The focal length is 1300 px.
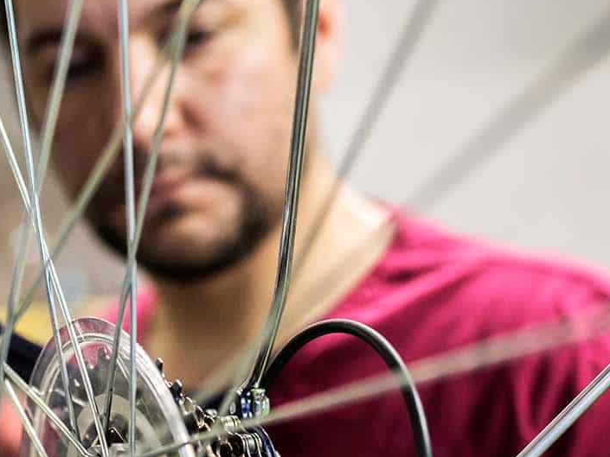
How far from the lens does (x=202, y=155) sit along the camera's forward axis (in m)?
0.78

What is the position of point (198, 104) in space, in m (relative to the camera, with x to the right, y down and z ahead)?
(-0.06, -0.07, 0.76)

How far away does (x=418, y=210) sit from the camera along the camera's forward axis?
0.30m

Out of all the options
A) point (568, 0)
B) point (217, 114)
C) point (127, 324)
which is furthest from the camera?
point (568, 0)

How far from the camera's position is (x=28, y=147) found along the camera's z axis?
0.42 meters

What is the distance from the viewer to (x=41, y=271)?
39 cm

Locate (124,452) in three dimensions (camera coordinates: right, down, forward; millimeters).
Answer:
(-52, 64, 370)

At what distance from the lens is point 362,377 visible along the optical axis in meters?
0.67

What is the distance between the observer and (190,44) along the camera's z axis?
0.76 m

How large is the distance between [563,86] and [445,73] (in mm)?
1384

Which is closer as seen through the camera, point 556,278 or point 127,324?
point 127,324

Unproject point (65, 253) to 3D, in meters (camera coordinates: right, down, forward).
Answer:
(-0.36, 0.04, 1.94)

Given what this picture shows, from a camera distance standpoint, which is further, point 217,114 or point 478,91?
point 478,91

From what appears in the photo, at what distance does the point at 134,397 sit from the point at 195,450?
29 mm

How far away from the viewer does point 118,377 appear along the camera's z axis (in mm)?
376

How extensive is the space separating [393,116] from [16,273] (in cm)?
131

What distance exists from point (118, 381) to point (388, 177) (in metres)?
1.30

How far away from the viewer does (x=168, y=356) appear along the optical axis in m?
0.88

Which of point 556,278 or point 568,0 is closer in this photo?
point 556,278

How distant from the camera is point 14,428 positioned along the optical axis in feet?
3.97

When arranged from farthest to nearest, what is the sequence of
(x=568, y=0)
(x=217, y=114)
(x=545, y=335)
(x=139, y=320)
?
(x=568, y=0) > (x=139, y=320) > (x=217, y=114) > (x=545, y=335)

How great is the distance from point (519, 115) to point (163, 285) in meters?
0.62

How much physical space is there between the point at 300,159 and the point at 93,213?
576 mm
